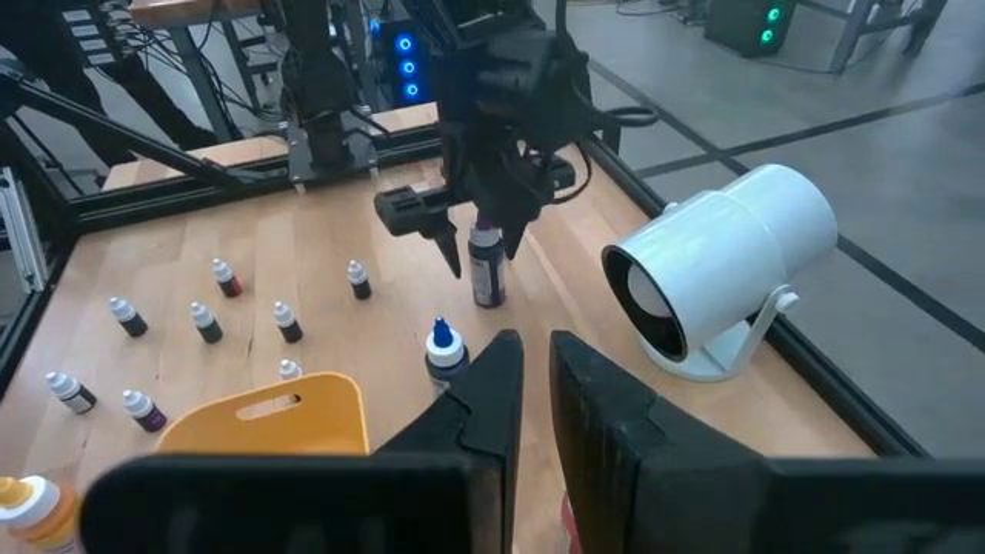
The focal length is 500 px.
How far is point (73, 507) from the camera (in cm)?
32.6
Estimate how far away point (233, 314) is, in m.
0.55
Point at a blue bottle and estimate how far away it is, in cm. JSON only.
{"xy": [447, 359], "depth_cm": 37.5}
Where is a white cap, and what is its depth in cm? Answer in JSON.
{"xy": [139, 405], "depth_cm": 42.3}
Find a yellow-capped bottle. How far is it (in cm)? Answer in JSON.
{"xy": [39, 505], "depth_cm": 30.8}
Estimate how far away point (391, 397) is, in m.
0.46
